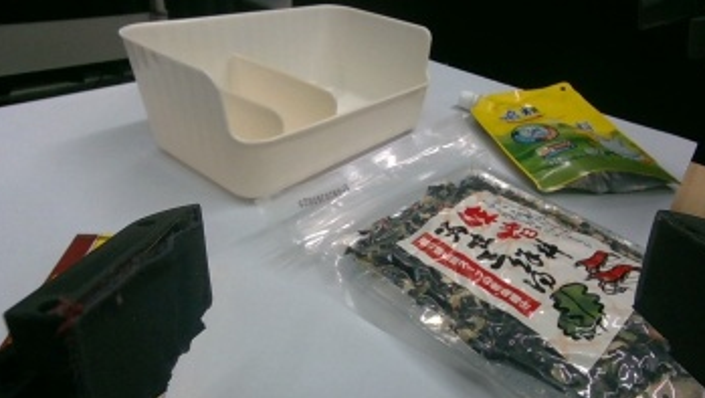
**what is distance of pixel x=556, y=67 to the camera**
around 83.3cm

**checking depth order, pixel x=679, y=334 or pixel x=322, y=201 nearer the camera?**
pixel x=679, y=334

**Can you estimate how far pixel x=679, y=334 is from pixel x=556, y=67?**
around 87.8cm

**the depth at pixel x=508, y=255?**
around 24.2cm

